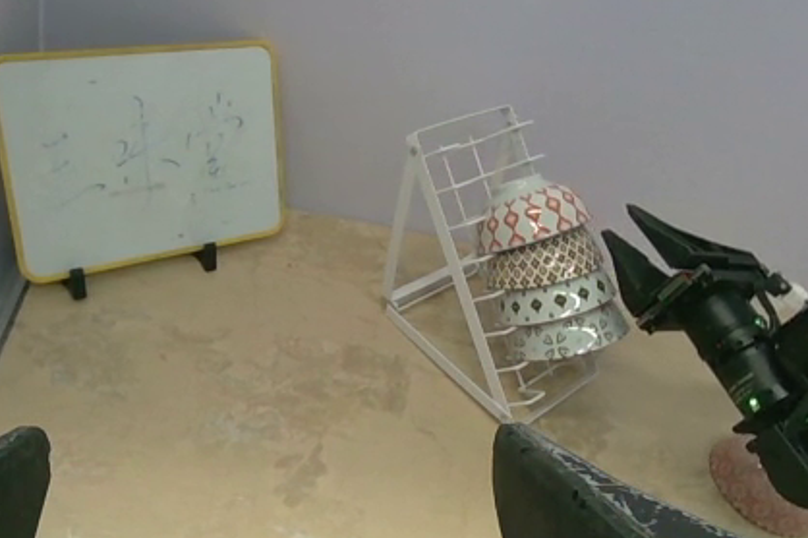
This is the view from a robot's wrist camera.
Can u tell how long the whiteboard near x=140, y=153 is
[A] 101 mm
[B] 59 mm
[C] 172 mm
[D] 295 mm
[D] 295 mm
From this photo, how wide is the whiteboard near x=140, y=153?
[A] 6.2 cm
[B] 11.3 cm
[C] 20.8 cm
[C] 20.8 cm
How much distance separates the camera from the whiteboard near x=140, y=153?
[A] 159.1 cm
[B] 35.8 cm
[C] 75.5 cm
[C] 75.5 cm
